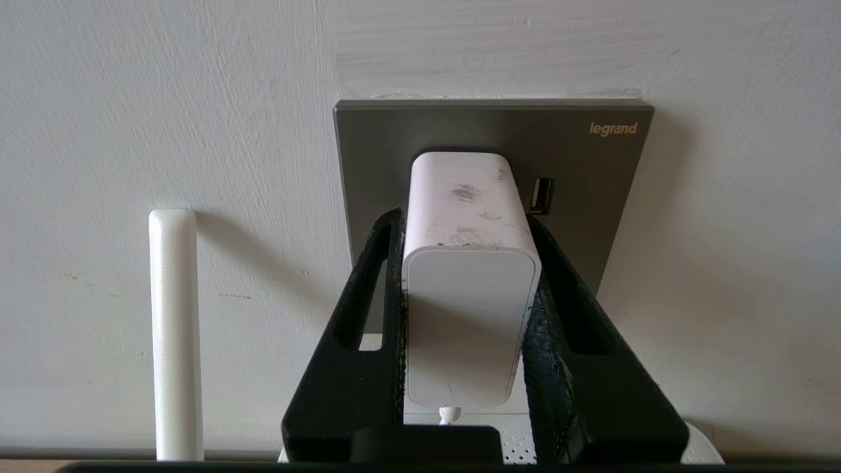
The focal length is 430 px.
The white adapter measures 3.0 cm across.
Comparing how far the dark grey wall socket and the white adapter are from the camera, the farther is the dark grey wall socket.
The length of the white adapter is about 7.3 cm.
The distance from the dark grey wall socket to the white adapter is 5.8 cm.
